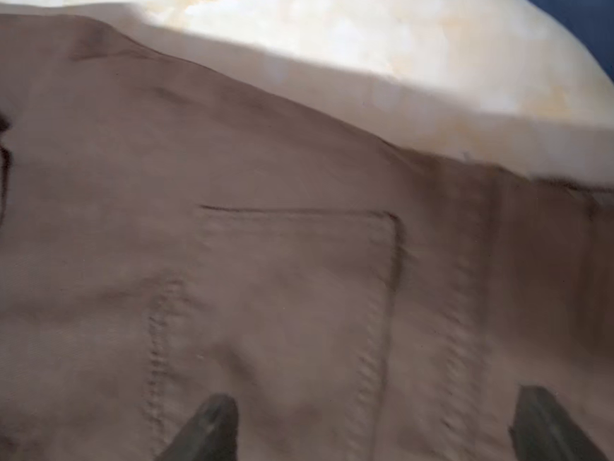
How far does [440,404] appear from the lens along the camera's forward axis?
0.177 meters

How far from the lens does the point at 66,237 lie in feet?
0.897

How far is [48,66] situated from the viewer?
0.940 feet

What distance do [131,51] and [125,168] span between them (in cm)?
6.5

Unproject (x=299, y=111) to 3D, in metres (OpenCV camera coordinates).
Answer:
(-0.003, -0.052, 0.217)

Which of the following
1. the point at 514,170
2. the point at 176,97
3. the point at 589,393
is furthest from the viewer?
the point at 176,97

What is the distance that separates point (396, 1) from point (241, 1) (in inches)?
3.60

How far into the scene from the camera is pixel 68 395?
10.39 inches

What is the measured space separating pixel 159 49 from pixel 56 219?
0.104 meters

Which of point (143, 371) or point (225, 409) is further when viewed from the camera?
point (143, 371)

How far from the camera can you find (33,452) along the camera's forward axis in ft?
0.896

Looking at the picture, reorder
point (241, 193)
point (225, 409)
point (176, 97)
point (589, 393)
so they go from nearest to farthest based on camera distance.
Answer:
point (225, 409), point (589, 393), point (241, 193), point (176, 97)

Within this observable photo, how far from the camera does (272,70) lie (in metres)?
0.246

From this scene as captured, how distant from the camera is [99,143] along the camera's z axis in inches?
10.29

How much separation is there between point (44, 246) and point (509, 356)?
24.3 centimetres

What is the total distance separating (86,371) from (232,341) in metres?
0.088

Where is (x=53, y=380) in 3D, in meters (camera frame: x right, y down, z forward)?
(-0.125, 0.068, 0.270)

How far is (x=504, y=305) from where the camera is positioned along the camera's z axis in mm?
170

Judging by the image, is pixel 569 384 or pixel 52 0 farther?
pixel 52 0

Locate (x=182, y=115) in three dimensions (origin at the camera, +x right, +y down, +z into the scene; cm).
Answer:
(-6.0, -5.4, 23.9)

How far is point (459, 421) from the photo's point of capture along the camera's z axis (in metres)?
0.175

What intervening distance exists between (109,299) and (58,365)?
0.044m
